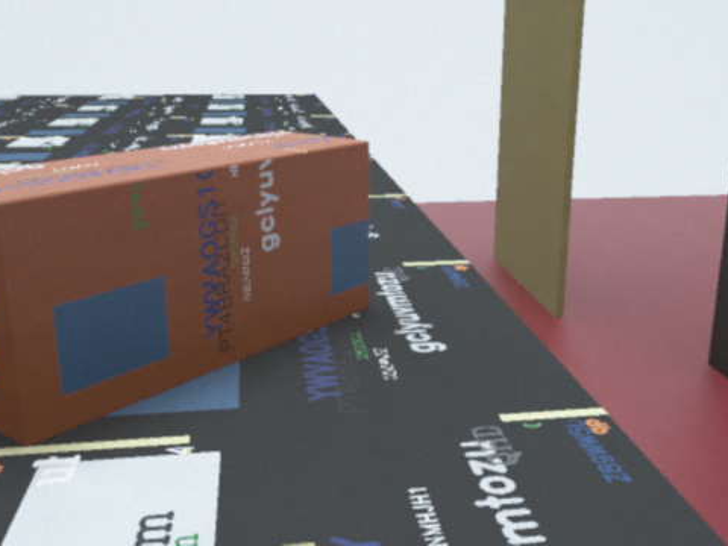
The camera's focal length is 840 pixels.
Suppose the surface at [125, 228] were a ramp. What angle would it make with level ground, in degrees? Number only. 90
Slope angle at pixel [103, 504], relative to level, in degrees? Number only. 0
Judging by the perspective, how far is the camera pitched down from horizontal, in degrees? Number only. 17
